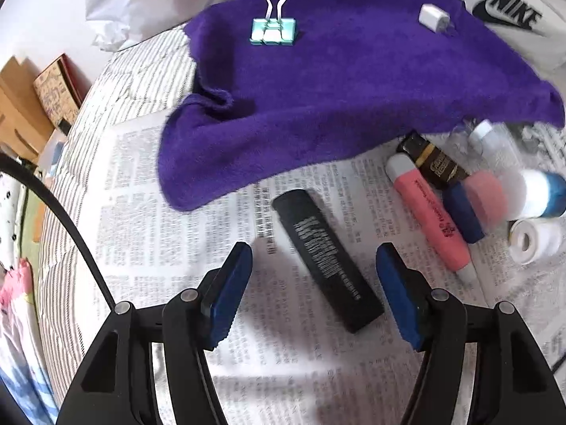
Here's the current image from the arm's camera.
Q1. Could you tell me the width of the black tube at pixel x=327, y=259, in centimeters? Return JSON.
A1. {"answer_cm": 2}

